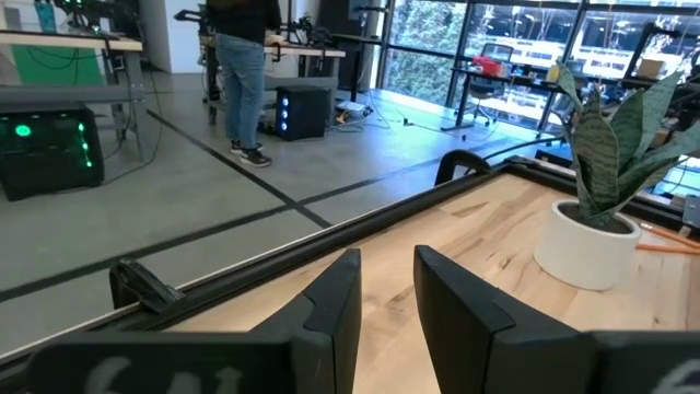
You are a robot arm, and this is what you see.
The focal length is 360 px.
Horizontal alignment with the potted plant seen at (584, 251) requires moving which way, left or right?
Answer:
I'd say right.
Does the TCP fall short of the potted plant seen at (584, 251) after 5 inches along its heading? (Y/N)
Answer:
Y.
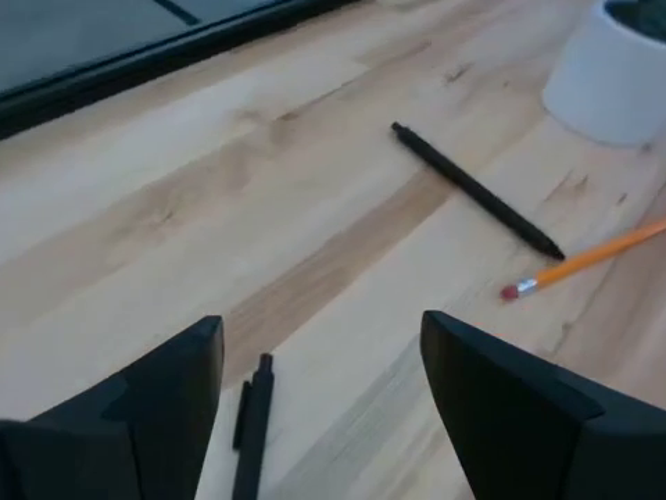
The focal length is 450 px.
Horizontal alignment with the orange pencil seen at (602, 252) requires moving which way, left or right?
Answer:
I'd say right.
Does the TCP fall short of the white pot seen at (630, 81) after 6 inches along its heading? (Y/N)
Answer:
Y.
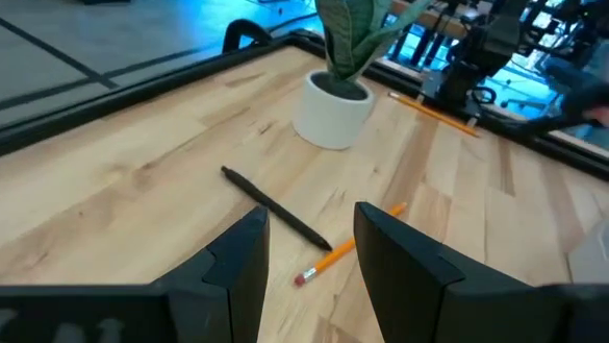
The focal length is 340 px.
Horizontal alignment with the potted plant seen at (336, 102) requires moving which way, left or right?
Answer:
I'd say right.
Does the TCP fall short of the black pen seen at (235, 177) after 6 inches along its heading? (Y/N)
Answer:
Y.
